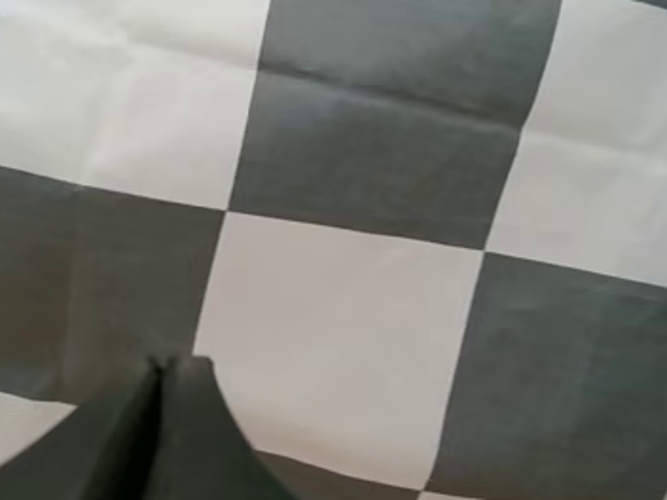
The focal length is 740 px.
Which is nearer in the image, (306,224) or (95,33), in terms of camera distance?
(95,33)

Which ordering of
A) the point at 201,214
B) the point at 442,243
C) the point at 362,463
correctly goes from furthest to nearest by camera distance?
the point at 362,463 → the point at 442,243 → the point at 201,214

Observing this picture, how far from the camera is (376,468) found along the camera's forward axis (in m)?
0.478

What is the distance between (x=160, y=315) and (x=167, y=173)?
8.5cm

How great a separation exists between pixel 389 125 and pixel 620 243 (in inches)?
6.40

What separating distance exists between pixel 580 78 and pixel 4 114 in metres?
0.318

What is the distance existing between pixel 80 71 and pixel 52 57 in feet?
0.053

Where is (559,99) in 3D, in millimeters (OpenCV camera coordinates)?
(127, -86, 425)

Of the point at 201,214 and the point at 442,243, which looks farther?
the point at 442,243

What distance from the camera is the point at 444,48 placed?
40.2 cm

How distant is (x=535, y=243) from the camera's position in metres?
0.450

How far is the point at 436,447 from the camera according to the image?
1.565 feet

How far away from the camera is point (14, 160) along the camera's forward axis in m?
0.373

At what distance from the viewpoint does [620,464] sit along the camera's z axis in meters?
0.501

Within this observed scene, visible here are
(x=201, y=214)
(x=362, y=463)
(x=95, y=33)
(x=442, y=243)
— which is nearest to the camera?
(x=95, y=33)

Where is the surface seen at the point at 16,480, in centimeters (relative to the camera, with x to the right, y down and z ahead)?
(-3.1, 2.3, 7.1)

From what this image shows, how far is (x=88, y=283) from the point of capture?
1.335 ft

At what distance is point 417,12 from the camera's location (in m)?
0.395

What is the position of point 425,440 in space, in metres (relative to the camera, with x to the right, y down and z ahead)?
(0.055, 0.117, 0.474)

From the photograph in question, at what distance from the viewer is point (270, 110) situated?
390 millimetres

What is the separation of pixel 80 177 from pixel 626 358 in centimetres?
34.5

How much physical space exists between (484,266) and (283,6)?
0.628 ft

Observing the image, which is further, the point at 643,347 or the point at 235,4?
the point at 643,347
